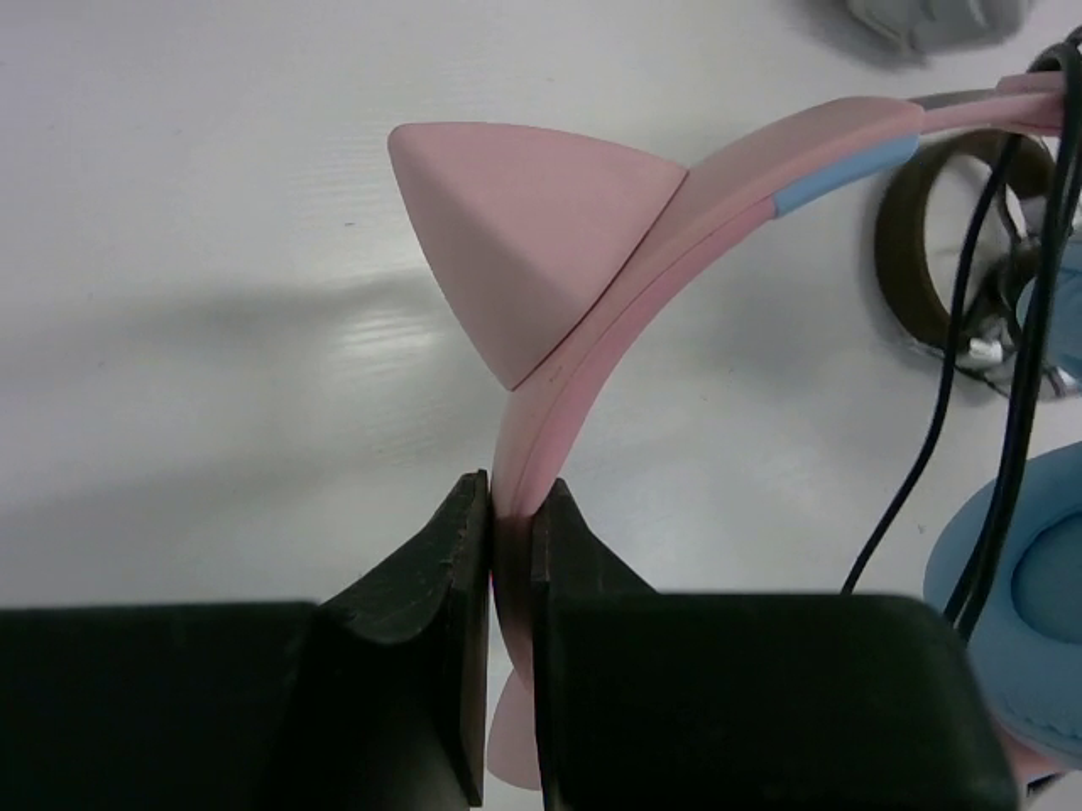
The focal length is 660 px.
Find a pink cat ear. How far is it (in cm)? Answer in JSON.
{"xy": [528, 218], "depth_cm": 10.7}
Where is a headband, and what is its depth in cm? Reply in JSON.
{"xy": [558, 237], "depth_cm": 10.6}
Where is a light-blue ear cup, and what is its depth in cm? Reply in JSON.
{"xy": [1027, 637], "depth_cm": 16.0}
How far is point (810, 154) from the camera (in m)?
0.096
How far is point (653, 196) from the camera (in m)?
0.108
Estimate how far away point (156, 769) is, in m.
0.030
